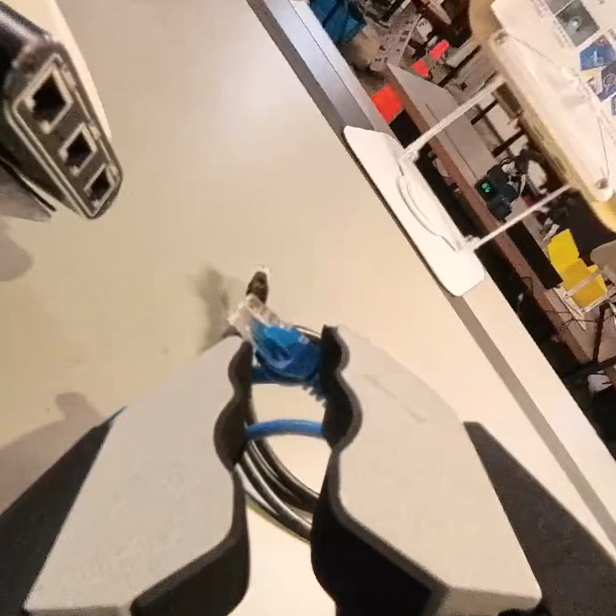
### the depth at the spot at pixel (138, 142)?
Approximately 0.31 m.

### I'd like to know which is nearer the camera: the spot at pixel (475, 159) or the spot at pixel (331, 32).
Going with the spot at pixel (475, 159).

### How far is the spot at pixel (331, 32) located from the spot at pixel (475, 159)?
I'd say 2.52 m.

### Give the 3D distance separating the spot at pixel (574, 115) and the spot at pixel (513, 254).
My estimate is 1.19 m.

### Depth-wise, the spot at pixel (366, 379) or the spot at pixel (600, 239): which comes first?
The nearer one is the spot at pixel (366, 379).

